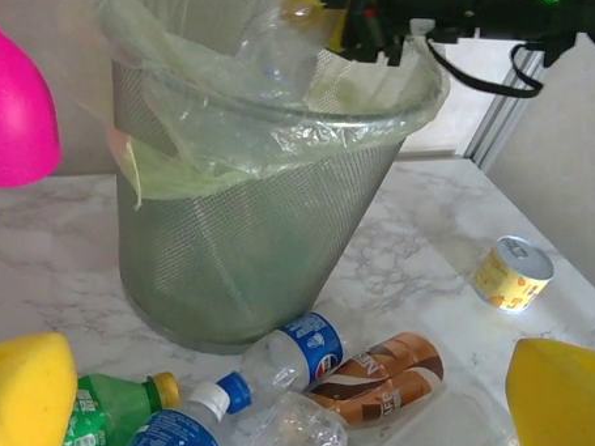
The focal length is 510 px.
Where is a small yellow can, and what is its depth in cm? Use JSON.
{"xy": [513, 274], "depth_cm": 59.8}
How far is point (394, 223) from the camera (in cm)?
71.0
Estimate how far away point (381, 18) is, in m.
0.34
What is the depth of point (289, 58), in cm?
35.7
